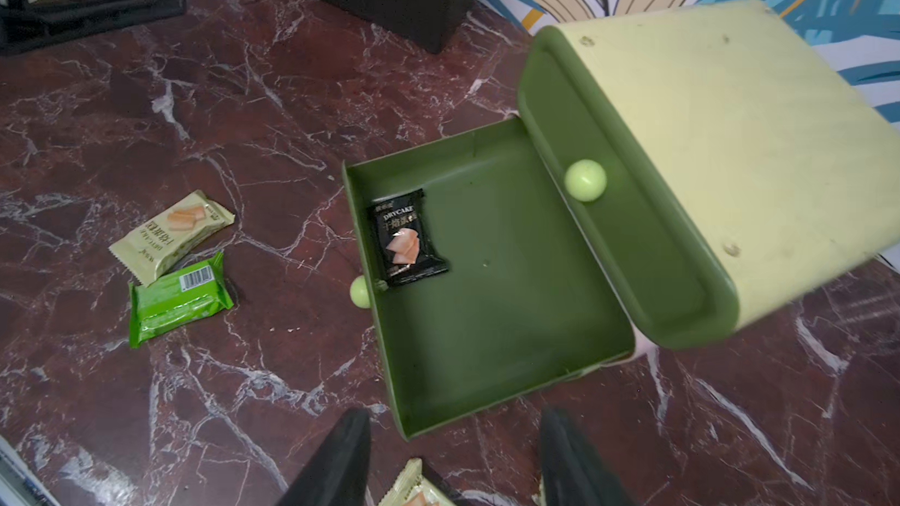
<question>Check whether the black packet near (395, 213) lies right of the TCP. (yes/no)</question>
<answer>No.</answer>
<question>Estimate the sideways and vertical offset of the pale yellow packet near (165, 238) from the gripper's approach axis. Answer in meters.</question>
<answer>0.263 meters to the left, 0.078 meters down.</answer>
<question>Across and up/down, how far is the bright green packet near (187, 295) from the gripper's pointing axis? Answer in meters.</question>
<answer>0.231 meters to the left, 0.111 meters down.</answer>
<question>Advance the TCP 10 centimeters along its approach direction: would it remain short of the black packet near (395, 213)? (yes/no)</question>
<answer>Yes.</answer>
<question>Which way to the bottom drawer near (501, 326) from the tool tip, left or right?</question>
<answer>Right.</answer>
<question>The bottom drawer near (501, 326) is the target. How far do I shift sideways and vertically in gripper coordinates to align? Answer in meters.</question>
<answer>0.036 meters to the right, 0.121 meters down.</answer>
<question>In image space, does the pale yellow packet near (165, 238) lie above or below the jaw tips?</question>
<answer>Above.</answer>
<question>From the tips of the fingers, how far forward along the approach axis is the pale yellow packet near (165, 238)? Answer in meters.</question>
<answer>~0.225 meters.</answer>
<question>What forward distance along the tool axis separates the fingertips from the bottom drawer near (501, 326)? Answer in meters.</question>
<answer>~0.168 meters.</answer>
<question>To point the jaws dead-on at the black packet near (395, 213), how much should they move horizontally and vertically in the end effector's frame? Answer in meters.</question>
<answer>0.054 meters to the left, 0.055 meters down.</answer>
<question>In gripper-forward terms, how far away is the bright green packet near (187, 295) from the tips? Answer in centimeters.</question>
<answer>~19.1 centimeters.</answer>
